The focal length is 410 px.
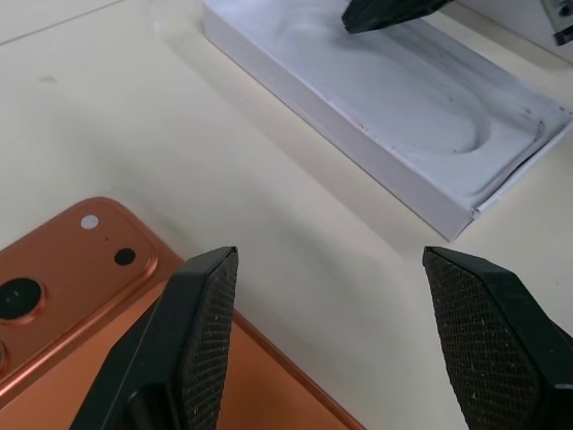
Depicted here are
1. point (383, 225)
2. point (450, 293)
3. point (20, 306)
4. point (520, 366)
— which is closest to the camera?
point (520, 366)

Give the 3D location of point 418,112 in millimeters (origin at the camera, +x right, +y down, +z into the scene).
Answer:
(70, -55, 217)

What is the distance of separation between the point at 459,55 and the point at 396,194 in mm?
111

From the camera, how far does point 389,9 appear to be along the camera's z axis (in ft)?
0.618

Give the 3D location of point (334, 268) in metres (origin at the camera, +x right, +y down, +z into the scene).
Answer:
(0.019, 0.022, 0.165)

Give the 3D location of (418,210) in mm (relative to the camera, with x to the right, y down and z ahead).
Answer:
(58, -2, 179)

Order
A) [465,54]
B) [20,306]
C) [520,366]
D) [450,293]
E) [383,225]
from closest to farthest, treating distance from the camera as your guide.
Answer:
1. [520,366]
2. [450,293]
3. [20,306]
4. [383,225]
5. [465,54]

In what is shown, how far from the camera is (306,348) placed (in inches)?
5.57

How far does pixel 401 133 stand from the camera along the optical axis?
20.7cm

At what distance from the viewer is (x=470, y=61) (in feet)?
0.764

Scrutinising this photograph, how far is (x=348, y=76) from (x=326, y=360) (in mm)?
157

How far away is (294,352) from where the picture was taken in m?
0.140

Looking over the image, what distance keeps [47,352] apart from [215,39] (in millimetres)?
183

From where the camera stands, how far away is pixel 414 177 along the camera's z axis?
6.59 inches

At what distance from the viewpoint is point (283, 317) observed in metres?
0.149

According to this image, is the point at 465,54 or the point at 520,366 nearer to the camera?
the point at 520,366

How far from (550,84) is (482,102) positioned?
0.191ft

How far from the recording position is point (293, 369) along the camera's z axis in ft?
0.426

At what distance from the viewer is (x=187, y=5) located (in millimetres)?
260

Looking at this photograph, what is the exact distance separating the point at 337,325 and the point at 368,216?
55 mm

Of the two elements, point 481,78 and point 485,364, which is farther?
point 481,78

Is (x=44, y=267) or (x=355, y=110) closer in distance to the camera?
(x=44, y=267)

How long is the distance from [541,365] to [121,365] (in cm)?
6.3
